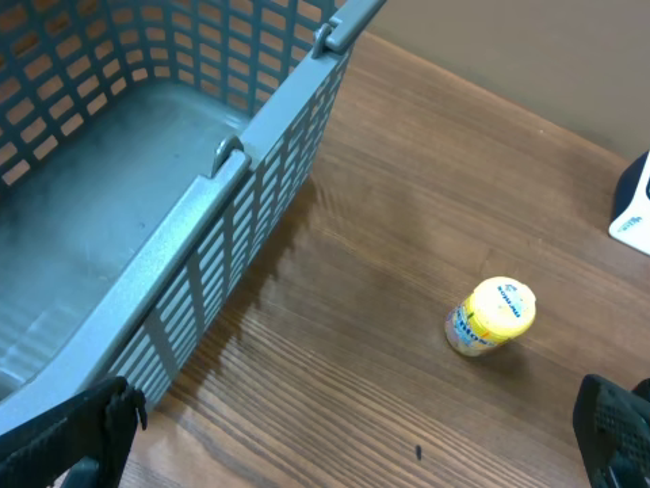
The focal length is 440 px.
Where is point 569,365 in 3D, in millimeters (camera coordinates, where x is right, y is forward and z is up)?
(273, 468, -135)

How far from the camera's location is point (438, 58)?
69.1 centimetres

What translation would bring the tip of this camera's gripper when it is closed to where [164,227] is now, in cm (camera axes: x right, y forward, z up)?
(-6.6, 7.5, 4.0)

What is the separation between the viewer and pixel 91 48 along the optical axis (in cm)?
45.6

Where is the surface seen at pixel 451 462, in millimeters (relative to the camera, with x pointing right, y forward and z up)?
(120, 406, -208)

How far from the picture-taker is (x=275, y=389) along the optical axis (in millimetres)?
419

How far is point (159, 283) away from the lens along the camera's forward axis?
16.0 centimetres

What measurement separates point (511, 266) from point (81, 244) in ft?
1.54

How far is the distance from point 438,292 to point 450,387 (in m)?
0.10

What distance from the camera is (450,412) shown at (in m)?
0.43

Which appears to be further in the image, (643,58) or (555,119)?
(555,119)

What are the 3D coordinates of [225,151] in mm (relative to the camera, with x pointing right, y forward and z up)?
(-41, 187, 39)

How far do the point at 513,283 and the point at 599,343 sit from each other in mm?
188

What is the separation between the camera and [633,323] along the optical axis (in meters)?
0.51

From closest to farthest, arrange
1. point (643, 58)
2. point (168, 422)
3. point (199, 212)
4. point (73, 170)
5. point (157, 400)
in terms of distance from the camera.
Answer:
point (199, 212)
point (157, 400)
point (168, 422)
point (73, 170)
point (643, 58)

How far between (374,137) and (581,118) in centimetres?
34.1

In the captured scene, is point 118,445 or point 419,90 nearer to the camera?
point 118,445

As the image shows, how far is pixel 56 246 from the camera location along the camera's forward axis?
0.43 metres

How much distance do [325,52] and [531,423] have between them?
405 millimetres

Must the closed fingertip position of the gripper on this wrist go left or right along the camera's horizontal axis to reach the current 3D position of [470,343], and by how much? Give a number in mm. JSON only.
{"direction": "right", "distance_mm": 138}

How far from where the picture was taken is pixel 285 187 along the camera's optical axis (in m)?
0.38

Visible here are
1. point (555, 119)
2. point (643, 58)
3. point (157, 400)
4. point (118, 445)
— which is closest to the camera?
point (118, 445)

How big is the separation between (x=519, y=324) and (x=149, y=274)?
0.33 metres

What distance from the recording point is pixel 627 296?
1.720ft

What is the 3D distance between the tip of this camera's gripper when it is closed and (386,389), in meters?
0.36

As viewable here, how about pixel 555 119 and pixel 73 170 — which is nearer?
pixel 73 170

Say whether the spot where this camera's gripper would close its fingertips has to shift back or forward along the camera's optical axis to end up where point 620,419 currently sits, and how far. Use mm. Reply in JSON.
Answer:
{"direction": "back", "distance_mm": 20}
